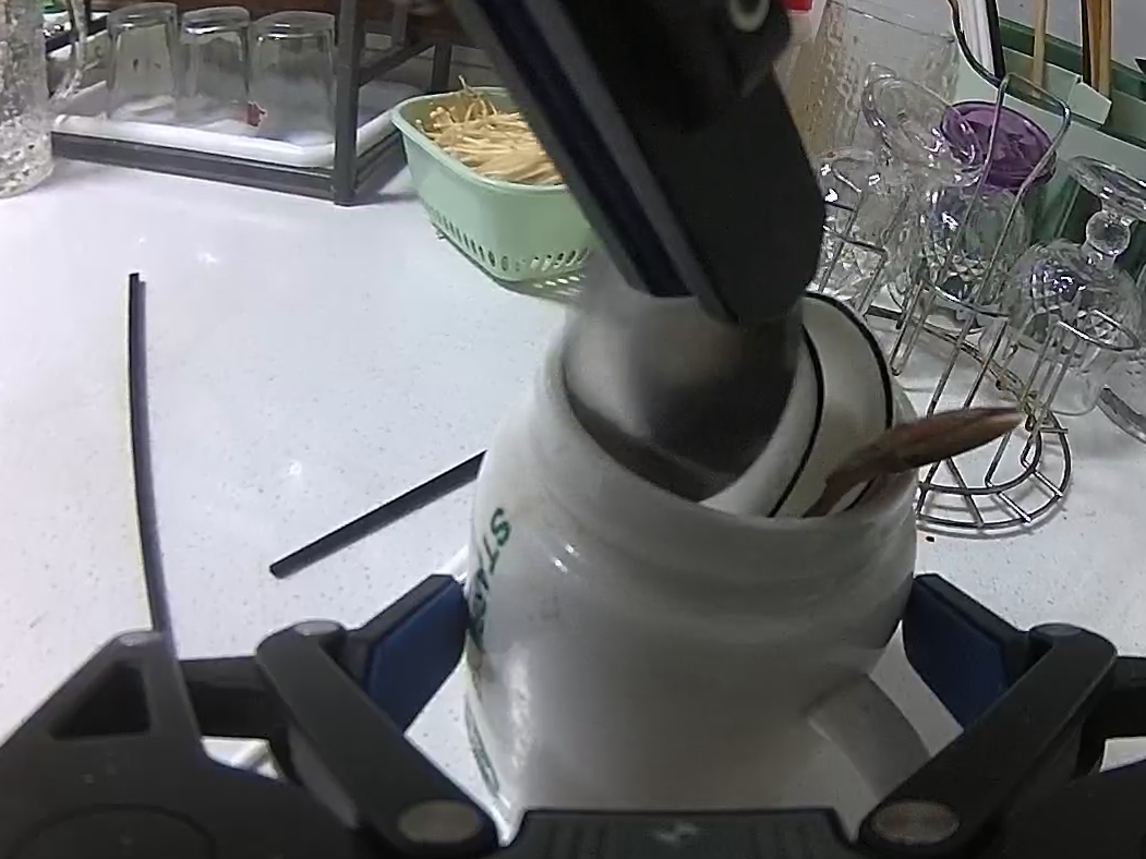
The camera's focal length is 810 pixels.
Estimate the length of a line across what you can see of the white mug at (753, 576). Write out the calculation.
True size ≈ 6.8 cm
Endpoints: (468, 582), (912, 573)
Size in pixels = √((912 − 468)² + (582 − 573)²) = 444 px
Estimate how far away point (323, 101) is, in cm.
44.7
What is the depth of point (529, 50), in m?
0.06
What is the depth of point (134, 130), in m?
0.41
